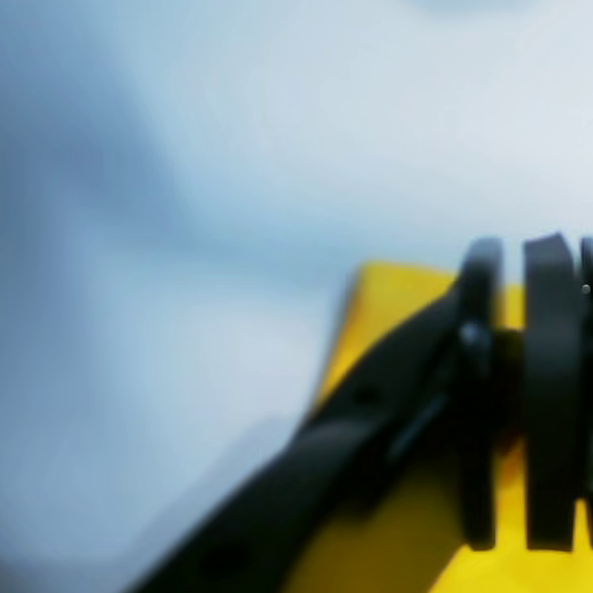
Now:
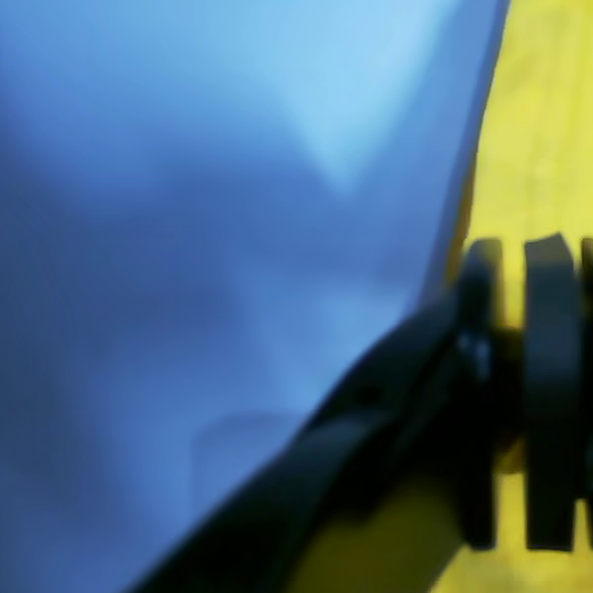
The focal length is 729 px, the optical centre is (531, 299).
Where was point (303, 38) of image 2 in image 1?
[103, 489]
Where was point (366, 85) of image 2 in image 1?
[159, 535]
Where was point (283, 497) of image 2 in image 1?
on the gripper
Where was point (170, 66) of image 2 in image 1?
out of view
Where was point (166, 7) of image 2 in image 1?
out of view
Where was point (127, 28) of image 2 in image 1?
out of view
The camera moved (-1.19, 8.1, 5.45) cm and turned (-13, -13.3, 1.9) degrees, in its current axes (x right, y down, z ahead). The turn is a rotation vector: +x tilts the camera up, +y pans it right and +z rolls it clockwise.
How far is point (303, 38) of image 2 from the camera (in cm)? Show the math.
Same point in image 1: (103, 489)
Lens distortion: small
Corrected for the turn = (103, 489) rotated by (13, 13.3, -1.9) degrees = (319, 319)
Shift in y = 319 - 38 = 281 px
Pixels from centre = 319 - 299 = 20 px
Depth = (focal length × move down - pixels from centre × move ahead) / shift = (729 × 8.1 - 20 × 5.45) / 281 = (5904.9 - 109) / 281 = 5795.9 / 281 = 20.6 cm
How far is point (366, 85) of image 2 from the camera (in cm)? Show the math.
Same point in image 1: (159, 535)
Lens distortion: small
Corrected for the turn = (159, 535) rotated by (13, 13.3, -1.9) degrees = (369, 358)
Shift in y = 358 - 85 = 273 px
Pixels from centre = 358 - 299 = 59 px
Depth = (focal length × move down - pixels from centre × move ahead) / shift = (729 × 8.1 - 59 × 5.45) / 273 = (5904.9 - 321.55) / 273 = 5583.35 / 273 = 20.5 cm
